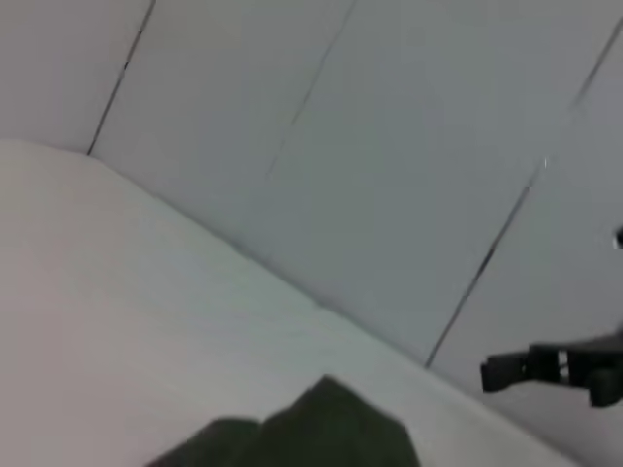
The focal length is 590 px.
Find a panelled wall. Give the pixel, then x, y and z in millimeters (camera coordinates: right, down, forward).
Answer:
[389, 146], at (131, -142, 923)

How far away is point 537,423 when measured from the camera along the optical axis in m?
0.81

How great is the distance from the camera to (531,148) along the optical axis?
82.9 cm

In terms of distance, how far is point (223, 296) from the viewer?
764 mm

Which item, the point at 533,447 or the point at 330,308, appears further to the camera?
the point at 330,308

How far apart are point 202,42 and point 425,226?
535mm

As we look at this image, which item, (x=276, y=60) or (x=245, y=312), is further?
(x=276, y=60)

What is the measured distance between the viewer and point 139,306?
612 mm

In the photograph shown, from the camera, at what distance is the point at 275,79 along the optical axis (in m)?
1.02

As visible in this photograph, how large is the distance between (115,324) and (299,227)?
0.48m

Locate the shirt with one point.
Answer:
(311,432)

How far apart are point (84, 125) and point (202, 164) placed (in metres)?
0.26

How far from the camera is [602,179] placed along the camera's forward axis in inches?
31.05

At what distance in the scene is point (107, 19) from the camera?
1.07m

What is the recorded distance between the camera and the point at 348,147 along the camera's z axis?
0.95m

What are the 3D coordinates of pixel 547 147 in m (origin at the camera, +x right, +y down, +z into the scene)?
(0.332, -0.124, 0.821)

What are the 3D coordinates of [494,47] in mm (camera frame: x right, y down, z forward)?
(271, -274, 858)

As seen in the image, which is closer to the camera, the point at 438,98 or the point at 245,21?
the point at 438,98

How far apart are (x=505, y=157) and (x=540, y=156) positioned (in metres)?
0.05
